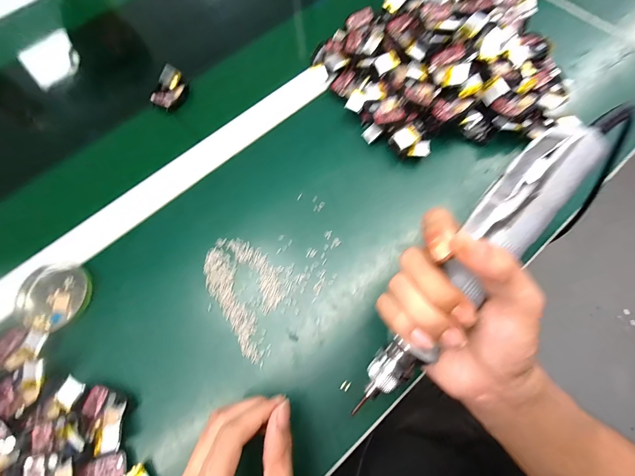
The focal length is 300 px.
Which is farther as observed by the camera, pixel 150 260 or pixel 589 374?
pixel 589 374

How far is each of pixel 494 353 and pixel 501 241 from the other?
65mm

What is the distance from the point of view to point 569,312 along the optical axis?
3.310ft

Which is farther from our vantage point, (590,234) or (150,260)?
(590,234)

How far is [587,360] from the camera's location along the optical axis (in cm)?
97.8

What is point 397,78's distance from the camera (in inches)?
13.29

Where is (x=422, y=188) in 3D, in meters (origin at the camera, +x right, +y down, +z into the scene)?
(0.113, -0.054, 0.323)

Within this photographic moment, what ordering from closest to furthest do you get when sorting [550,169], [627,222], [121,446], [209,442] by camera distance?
[550,169] < [209,442] < [121,446] < [627,222]

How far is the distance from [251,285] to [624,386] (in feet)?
4.14

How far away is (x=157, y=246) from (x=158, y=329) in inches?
3.37

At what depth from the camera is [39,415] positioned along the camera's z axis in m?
0.24

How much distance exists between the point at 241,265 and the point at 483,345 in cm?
21.4

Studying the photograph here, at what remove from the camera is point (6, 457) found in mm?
228

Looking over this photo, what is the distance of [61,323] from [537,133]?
51.9cm

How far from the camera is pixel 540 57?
35.7 cm

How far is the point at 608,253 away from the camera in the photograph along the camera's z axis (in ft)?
4.54

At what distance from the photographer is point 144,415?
259 mm

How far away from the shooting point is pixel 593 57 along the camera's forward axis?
0.38 m

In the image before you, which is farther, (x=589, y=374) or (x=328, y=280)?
(x=589, y=374)

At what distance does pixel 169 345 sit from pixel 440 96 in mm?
376

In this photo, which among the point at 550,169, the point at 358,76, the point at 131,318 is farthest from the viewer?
the point at 358,76

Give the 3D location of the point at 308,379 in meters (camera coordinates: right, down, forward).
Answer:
(-0.008, 0.124, 0.262)

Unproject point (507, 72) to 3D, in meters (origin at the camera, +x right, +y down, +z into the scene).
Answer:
(0.203, -0.176, 0.320)
